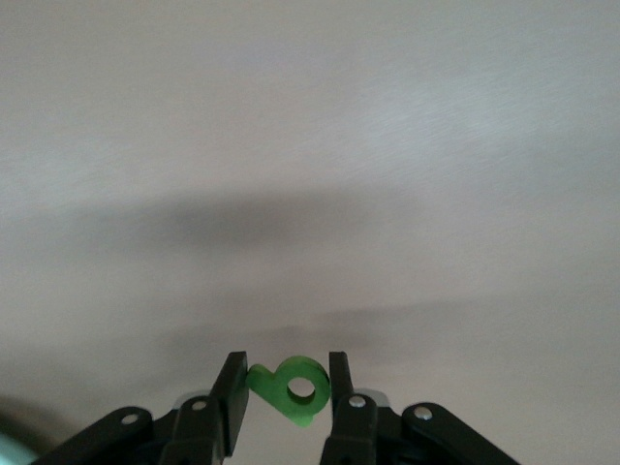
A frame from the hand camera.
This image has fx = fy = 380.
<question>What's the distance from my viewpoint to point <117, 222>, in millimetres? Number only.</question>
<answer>200</answer>
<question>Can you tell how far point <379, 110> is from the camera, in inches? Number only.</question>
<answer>7.3</answer>
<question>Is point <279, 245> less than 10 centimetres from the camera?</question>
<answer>no</answer>
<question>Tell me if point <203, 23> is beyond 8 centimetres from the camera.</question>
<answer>yes</answer>
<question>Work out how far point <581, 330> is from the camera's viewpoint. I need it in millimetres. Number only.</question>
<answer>196</answer>
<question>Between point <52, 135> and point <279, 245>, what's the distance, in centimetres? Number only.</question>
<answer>13.2</answer>
